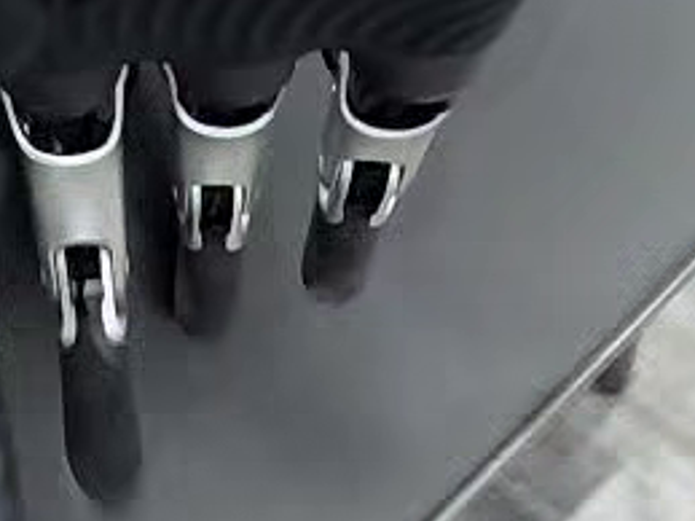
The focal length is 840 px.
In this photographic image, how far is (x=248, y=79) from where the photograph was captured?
0.405 ft

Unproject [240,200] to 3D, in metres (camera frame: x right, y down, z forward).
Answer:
(-0.019, -0.011, 0.153)

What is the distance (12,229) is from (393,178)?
0.06 metres

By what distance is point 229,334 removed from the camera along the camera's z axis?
0.19 m

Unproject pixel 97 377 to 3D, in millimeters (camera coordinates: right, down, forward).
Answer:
(-49, 22, 162)

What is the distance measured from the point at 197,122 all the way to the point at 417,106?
0.106ft

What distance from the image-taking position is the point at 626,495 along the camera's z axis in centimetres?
61.7

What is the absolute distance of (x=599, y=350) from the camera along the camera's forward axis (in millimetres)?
425

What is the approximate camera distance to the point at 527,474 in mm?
640

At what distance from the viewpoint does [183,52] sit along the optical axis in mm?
88

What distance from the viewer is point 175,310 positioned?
174 mm

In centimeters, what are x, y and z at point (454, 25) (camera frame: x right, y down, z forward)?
(1.0, -2.3, 9.8)

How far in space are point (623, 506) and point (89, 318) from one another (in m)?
0.54

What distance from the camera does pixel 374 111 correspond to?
0.13 m

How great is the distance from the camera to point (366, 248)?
16.7 centimetres

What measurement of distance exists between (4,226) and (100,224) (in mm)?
15
